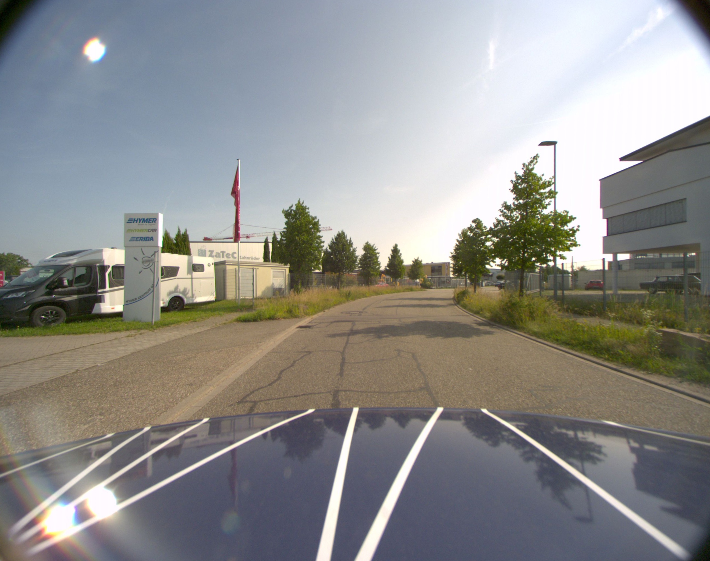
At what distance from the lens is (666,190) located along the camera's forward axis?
1738 centimetres

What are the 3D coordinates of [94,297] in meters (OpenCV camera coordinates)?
(-9.28, 0.49, 8.84)

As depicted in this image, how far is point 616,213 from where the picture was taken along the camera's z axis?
20.8 m

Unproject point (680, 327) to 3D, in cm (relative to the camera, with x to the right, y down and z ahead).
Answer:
(934, 128, 718)

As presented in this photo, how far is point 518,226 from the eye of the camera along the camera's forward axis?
9.51 metres

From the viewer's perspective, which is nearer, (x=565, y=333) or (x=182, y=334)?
(x=565, y=333)

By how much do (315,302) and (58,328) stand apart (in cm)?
884

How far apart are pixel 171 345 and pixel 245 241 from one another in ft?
138

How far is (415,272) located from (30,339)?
38.2m

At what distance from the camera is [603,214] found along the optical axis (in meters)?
21.7

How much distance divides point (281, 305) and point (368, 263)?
53.3ft

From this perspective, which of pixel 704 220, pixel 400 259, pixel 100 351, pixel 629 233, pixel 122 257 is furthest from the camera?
pixel 400 259

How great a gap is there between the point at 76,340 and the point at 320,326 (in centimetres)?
671

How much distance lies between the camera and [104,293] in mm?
9073

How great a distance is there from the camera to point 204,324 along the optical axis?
361 inches

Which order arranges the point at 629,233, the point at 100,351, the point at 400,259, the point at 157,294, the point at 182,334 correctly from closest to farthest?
the point at 100,351, the point at 182,334, the point at 157,294, the point at 629,233, the point at 400,259

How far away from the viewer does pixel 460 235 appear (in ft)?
70.0

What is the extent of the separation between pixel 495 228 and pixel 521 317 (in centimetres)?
344

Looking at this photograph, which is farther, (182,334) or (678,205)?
(678,205)

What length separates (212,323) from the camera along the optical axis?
9.37 meters

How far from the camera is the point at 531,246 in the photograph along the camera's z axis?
27.3 feet

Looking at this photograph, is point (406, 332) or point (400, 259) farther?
point (400, 259)

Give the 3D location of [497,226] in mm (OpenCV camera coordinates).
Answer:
(5284, -2103, 9310)
